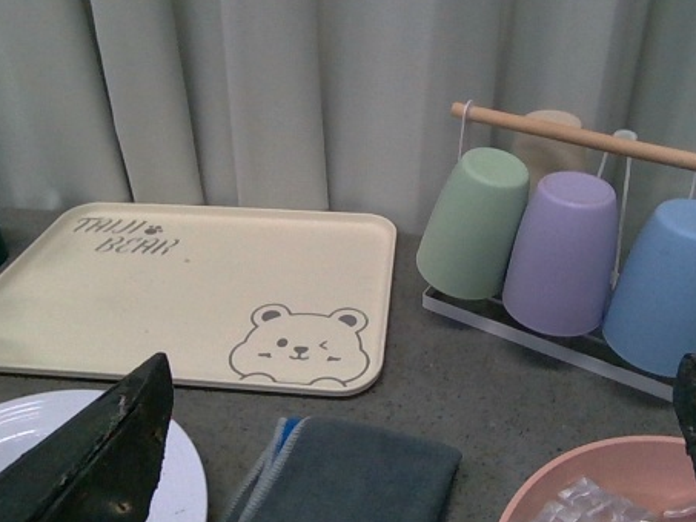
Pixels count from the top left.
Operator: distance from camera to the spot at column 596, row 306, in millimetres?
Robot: roughly 438 mm
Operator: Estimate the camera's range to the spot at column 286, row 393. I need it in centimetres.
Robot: roughly 47.6 cm
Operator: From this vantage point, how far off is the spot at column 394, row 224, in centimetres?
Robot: roughly 68.4 cm
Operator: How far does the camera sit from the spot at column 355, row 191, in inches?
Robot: roughly 26.8 in
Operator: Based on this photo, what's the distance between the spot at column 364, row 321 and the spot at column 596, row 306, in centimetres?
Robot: roughly 19.7 cm
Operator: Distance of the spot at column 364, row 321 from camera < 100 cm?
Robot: yes
